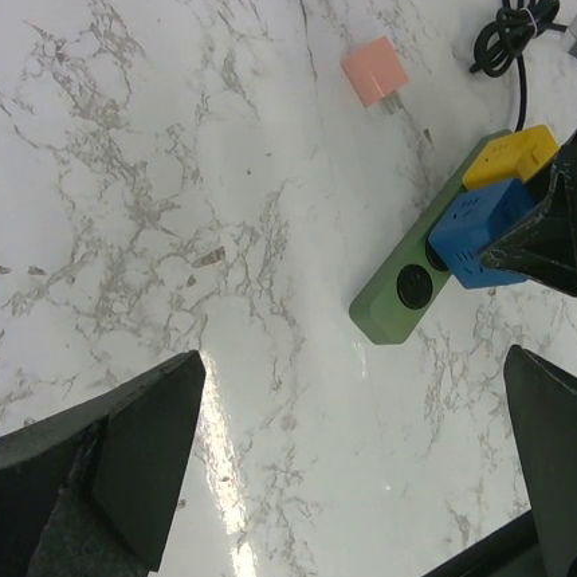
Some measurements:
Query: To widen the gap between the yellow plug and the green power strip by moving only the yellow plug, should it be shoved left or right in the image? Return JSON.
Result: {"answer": "right"}
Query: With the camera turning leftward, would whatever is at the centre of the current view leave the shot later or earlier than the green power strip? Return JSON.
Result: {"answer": "later"}
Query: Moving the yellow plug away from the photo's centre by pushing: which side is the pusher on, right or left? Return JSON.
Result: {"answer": "left"}
